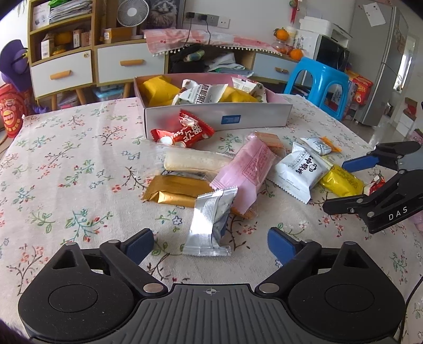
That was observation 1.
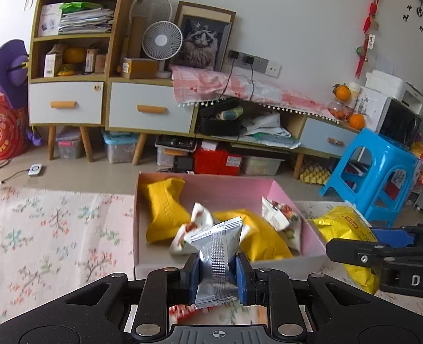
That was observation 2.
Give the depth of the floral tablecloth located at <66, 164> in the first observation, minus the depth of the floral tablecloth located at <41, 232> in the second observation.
-2.9 inches
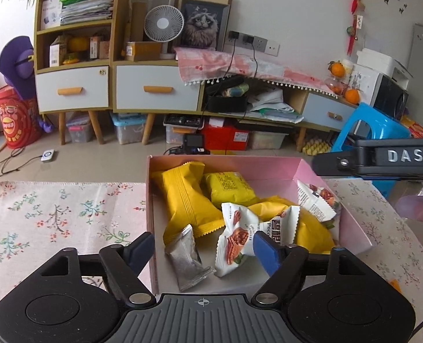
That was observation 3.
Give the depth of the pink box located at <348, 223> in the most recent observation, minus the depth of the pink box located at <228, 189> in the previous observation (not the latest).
-7.6 inches
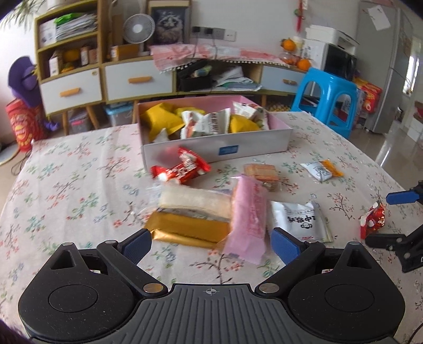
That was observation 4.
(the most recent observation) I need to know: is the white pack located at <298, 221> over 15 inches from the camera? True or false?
false
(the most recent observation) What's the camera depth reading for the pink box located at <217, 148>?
about 11.2 inches
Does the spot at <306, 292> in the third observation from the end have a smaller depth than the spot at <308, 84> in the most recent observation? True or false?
true
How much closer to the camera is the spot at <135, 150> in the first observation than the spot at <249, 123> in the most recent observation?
3.3 inches
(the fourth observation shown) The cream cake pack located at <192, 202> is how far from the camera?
about 8.3 inches
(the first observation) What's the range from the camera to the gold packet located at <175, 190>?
about 7.2 inches
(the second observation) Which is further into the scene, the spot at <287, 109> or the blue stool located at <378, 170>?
the spot at <287, 109>
